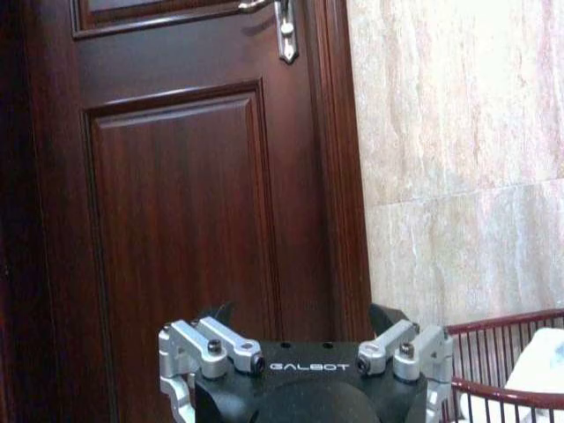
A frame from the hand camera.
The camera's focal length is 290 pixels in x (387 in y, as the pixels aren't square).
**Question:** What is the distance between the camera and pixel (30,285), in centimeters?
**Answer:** 66.0 cm

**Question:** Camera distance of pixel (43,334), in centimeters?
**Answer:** 68.2 cm

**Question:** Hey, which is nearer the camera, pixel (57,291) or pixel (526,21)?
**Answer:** pixel (526,21)

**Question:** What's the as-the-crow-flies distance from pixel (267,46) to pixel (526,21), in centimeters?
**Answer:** 54.3 cm

